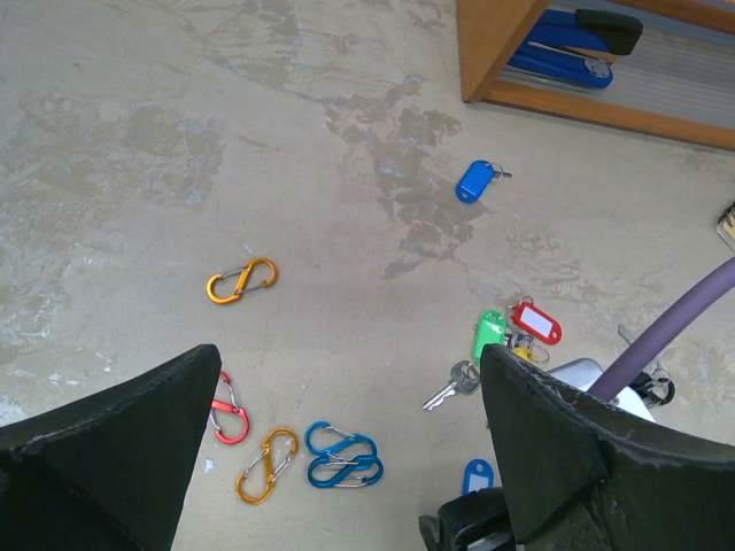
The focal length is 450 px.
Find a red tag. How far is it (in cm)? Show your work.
Position in the image: (530, 318)
Edge pixels: (514, 307), (559, 339)
Apparent size = sqrt((559 - 514)^2 + (339 - 307)^2) = 55 px
Physical size ≈ 4.9 cm
Depth = focal length * physical size / apparent size = 450 * 4.9 / 55 = 40.1 cm
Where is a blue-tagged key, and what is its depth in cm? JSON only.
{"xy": [480, 172], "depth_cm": 39.9}
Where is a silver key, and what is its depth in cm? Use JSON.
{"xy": [465, 378], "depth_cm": 34.6}
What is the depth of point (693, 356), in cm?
40.8
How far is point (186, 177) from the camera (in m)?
0.338
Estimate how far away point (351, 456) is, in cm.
31.0
